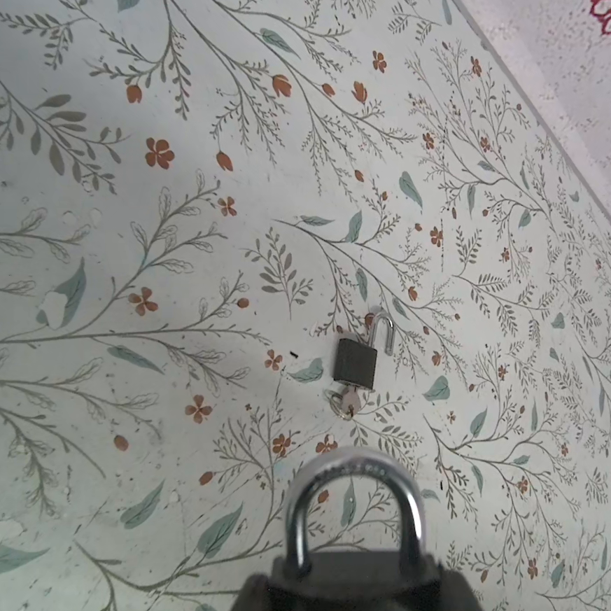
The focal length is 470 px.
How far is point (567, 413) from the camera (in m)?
0.53
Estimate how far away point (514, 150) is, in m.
0.51
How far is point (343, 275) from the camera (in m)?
0.34
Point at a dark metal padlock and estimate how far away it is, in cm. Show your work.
Position in the image: (353, 601)
Edge pixels: (269, 587), (439, 587)
Apparent span = 439 - 269 = 170 px
True span ≈ 3.2 cm
Distance from the camera = focal length × true span / apparent span = 470 × 3.2 / 170 = 8.8 cm
